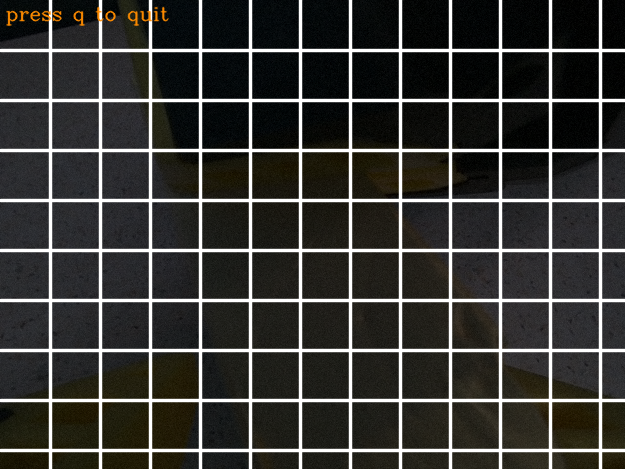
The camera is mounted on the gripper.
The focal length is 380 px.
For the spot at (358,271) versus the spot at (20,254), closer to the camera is the spot at (358,271).
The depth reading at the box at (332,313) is 6 cm.
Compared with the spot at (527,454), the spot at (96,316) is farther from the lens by 14 cm.
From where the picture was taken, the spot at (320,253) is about 7 cm away.
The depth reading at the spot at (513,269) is 21 cm.
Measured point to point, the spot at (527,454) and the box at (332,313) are 4 cm apart.
